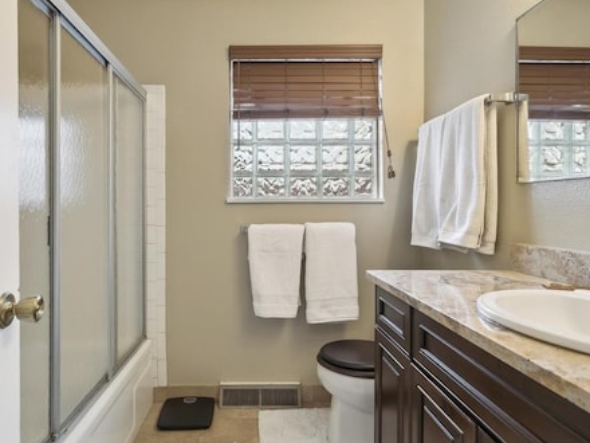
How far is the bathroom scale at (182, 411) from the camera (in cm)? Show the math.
Opposite edges: (158, 414), (214, 414)
Real span ≈ 29.1 cm
Span in the image = 214 - 158 = 56 px
Focal length ≈ 340 px
Depth = focal length × real span / span in the image = 340 × 29.1 / 56 = 176.7 cm
